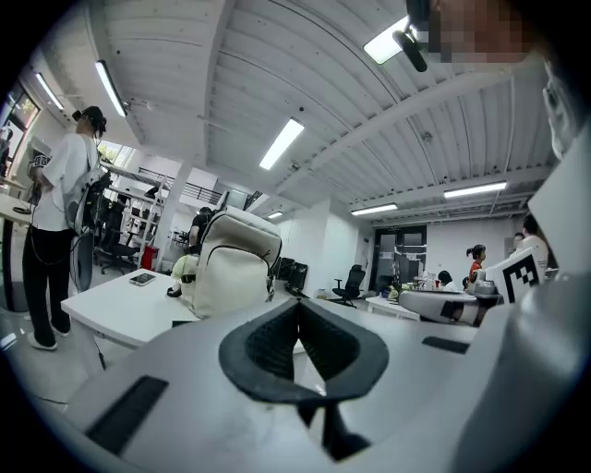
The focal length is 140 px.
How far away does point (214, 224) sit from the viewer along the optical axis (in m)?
0.460

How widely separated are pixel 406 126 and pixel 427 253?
4030mm

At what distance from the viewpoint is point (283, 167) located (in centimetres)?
299.8

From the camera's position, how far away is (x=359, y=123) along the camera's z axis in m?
1.535

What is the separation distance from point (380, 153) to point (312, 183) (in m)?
1.777

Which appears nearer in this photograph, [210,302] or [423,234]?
[210,302]

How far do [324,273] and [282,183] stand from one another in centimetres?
266.2

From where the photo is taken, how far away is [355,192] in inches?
133.77

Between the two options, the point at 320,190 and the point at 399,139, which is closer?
the point at 399,139

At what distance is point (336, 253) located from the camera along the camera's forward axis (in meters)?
3.786

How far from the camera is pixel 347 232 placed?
409.6 centimetres

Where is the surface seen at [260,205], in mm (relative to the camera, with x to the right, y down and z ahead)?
(-1289, -978, 4813)

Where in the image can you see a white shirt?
(56,212)

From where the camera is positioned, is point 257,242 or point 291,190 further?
point 291,190

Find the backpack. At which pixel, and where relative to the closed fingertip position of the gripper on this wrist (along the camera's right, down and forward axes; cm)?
(231,262), offset (-24.4, 5.4, 35.7)

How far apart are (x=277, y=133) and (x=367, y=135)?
1402 millimetres

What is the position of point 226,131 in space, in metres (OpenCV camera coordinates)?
(-1.291, -1.861, 2.066)

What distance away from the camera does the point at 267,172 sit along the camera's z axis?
10.841 feet

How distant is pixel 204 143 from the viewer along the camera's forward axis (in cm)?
213.6
